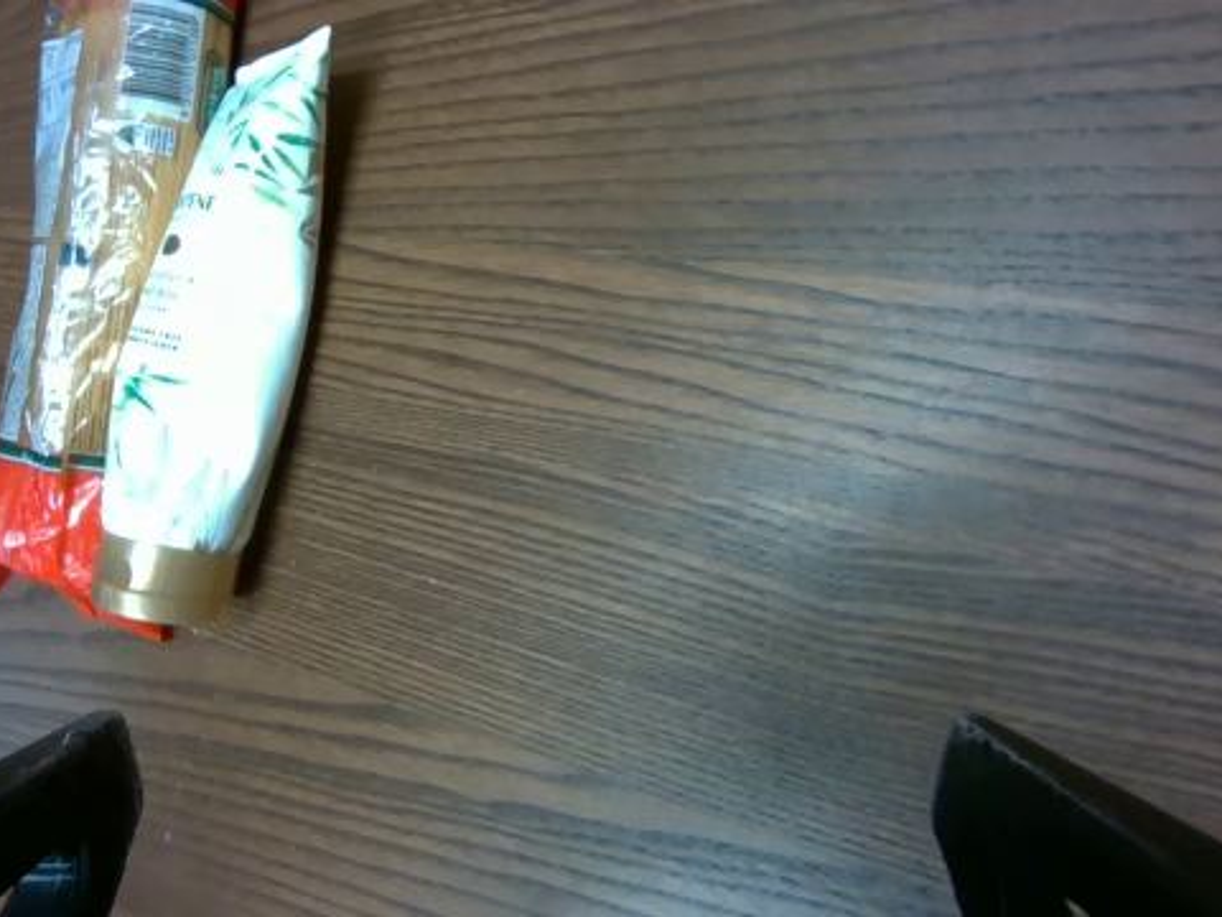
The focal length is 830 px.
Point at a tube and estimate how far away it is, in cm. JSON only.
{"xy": [220, 319], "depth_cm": 28.5}
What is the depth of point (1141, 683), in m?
0.20
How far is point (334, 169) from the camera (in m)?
0.31
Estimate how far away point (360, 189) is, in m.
0.31
